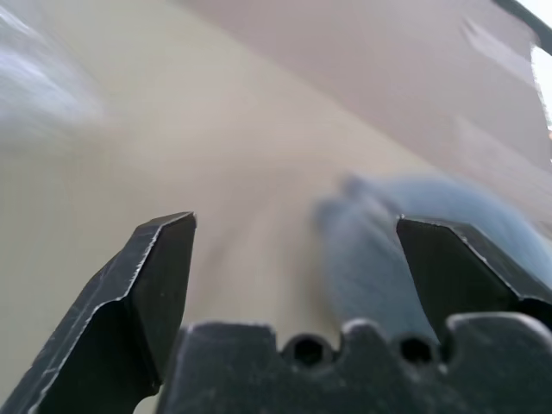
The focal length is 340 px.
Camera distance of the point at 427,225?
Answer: Approximately 8.5 centimeters.
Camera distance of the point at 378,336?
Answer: Approximately 5.5 centimeters.
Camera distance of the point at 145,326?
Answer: Approximately 6.3 centimeters.
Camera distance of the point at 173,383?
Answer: Approximately 4.6 centimeters.
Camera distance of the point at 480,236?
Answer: Approximately 7.4 centimeters.
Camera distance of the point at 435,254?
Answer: Approximately 8.2 centimeters.
